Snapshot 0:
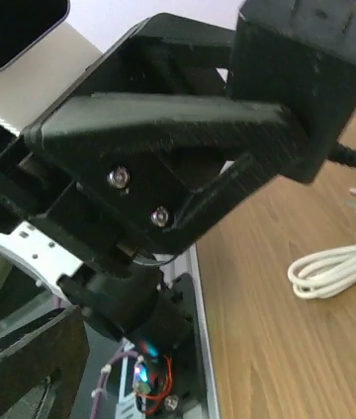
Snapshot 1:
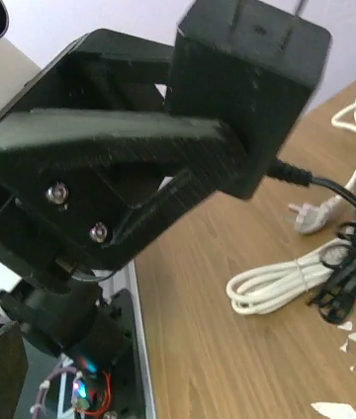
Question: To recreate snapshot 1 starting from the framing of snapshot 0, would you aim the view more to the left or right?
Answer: Right.

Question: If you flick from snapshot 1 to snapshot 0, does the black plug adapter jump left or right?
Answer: Right.

